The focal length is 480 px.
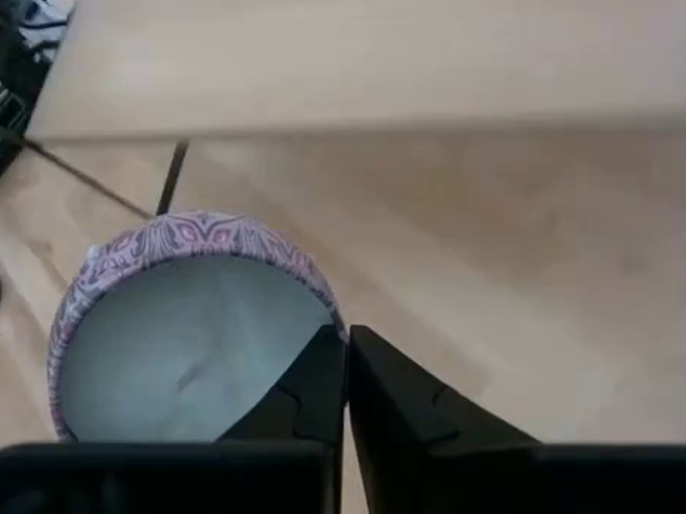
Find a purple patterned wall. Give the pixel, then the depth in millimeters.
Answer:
(206,234), 99 millimeters

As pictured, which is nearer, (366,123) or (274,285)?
(274,285)

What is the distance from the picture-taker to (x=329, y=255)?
365mm

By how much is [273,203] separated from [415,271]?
5.30 inches

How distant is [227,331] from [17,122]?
1.937 feet

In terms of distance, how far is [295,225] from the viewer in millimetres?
383

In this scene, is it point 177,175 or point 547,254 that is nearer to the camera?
point 547,254

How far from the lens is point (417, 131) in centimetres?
20.9

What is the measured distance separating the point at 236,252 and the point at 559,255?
26.5 centimetres

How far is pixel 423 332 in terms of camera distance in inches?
12.73

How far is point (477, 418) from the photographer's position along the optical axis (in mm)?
66

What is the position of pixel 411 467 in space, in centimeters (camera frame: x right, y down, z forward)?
(0.9, 2.7, 6.3)

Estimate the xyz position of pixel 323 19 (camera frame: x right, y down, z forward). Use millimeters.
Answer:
(-10, -120, 243)

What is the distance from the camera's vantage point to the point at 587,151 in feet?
1.079

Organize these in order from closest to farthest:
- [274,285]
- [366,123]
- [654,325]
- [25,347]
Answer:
[274,285], [366,123], [654,325], [25,347]

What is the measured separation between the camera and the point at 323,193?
384mm

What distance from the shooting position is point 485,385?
300 mm

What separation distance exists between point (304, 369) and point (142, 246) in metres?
0.043
